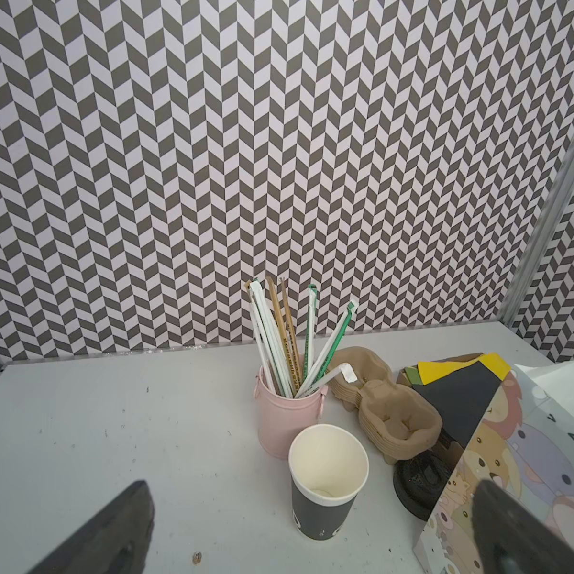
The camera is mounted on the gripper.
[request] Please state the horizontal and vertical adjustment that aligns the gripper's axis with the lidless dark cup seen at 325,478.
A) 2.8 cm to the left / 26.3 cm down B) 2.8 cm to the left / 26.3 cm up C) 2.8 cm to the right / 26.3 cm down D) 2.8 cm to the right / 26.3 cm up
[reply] C
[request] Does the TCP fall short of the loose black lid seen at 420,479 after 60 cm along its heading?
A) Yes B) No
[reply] B
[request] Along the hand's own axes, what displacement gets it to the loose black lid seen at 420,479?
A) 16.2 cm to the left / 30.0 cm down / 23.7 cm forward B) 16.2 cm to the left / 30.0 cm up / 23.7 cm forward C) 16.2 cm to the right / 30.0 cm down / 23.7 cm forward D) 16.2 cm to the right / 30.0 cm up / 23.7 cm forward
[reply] C
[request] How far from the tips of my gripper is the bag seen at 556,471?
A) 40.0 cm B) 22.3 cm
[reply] B
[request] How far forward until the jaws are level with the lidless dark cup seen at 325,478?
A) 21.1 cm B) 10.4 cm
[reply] A
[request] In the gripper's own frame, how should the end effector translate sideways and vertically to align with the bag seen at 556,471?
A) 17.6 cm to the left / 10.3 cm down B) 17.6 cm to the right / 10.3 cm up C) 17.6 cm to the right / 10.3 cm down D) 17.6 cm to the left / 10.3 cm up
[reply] C
